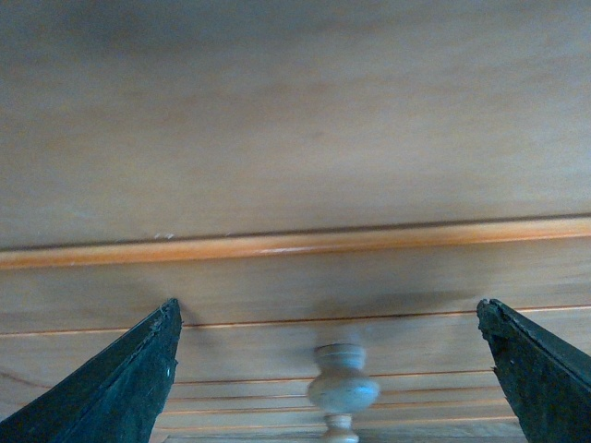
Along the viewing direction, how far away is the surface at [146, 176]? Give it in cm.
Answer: Around 7 cm.
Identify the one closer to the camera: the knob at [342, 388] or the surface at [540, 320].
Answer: The surface at [540, 320] is closer.
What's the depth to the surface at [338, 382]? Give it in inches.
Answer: 5 in, roughly.
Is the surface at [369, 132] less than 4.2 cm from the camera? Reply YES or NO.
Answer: NO
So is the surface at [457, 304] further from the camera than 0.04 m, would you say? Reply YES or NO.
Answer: YES
